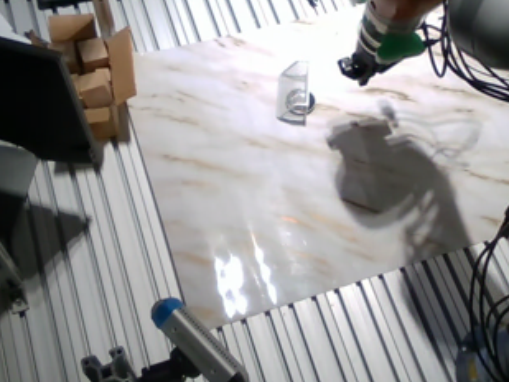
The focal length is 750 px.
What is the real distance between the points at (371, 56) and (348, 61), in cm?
6.2
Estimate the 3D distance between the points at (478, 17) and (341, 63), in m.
0.455
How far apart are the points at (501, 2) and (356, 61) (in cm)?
46.0
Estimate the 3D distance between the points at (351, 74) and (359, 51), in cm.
7.3
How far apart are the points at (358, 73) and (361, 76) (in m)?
0.010
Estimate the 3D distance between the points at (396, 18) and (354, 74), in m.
0.248
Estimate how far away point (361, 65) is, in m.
1.339
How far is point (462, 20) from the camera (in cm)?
93.3
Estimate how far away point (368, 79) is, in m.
1.416
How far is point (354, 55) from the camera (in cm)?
132.6
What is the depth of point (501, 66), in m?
0.930
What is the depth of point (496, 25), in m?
0.890
